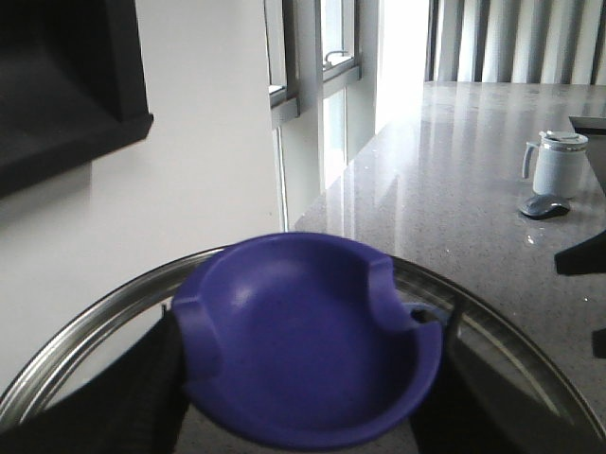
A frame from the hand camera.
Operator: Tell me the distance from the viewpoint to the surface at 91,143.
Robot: 351 millimetres, roughly.
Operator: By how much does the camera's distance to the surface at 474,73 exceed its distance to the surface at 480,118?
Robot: By about 660 millimetres.
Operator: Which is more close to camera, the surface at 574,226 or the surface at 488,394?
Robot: The surface at 488,394 is closest.
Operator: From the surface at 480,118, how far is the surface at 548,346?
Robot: Roughly 1235 millimetres in a straight line.
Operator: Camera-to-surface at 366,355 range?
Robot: Estimated at 111 millimetres.
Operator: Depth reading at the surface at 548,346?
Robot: Estimated at 597 millimetres.
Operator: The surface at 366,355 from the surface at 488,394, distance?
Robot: Somewhere around 30 millimetres.
